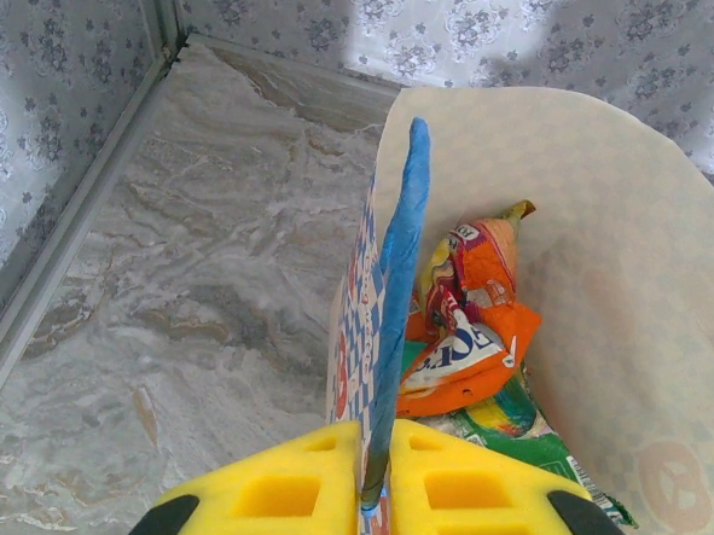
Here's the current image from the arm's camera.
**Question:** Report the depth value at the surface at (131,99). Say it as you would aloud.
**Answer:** Fifty-nine centimetres.

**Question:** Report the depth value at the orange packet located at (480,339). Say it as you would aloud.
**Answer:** Twenty-nine centimetres.

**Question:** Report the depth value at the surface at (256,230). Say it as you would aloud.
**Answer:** Forty-nine centimetres.

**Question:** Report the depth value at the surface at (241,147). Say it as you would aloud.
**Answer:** Fifty-three centimetres.

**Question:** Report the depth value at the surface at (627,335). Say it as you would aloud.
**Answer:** Thirty centimetres.

